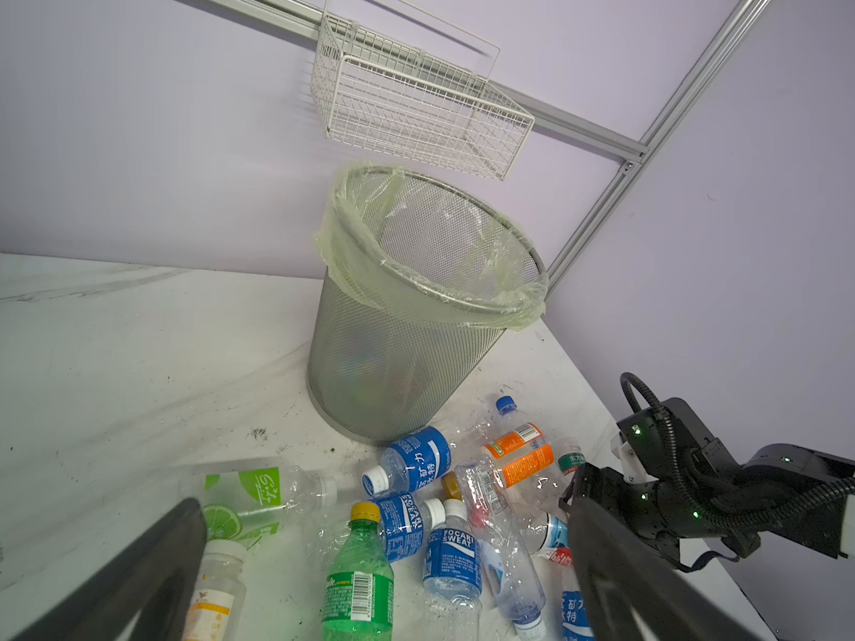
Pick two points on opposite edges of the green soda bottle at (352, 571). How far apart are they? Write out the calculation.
True span ≈ 5.7 cm
Opposite edges: (329, 571), (393, 573)
Span in the image = sqrt((393 - 329)^2 + (573 - 571)^2) = 64 px
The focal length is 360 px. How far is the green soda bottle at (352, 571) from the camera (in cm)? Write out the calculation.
Distance from the camera = focal length * true span / span in the image = 360 * 5.7 / 64 = 32.1 cm
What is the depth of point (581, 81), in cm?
63.0
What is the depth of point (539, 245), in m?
0.893
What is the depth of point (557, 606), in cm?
44.5
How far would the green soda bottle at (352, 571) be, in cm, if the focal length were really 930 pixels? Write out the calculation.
Distance from the camera = focal length * true span / span in the image = 930 * 5.7 / 64 = 82.8 cm
